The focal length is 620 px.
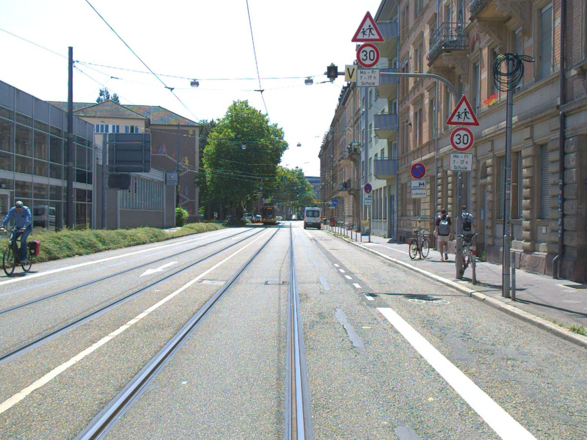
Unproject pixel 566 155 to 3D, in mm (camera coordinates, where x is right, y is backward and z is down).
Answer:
(6743, -15250, -1527)

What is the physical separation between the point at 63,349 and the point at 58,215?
33.6 meters

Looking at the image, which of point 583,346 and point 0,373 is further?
point 583,346

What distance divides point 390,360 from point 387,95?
3735 centimetres

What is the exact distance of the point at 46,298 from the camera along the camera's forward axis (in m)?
11.6

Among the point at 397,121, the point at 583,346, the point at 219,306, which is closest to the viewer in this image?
the point at 583,346

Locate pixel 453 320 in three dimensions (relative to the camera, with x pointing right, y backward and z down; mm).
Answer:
(2519, -9752, 1502)

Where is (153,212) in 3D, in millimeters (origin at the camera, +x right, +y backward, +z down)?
(-13588, -60966, -718)

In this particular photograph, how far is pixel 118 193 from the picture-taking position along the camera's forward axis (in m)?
48.2

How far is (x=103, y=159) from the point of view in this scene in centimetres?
4343

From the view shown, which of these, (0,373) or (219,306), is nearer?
(0,373)

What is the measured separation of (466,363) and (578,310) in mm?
4372

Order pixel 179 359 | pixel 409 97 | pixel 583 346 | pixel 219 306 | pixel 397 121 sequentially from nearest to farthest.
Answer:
pixel 179 359, pixel 583 346, pixel 219 306, pixel 409 97, pixel 397 121

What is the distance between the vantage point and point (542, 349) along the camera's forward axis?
776 centimetres

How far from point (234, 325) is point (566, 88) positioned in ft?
35.7

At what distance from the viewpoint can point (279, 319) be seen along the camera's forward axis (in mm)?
9465

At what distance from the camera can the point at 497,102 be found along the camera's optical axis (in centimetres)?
2039

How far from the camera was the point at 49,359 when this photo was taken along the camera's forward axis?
659 centimetres

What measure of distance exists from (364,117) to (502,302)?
147 ft

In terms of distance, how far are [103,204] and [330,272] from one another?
29.4 metres

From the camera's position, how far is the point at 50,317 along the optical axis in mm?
9487

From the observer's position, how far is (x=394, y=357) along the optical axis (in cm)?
704
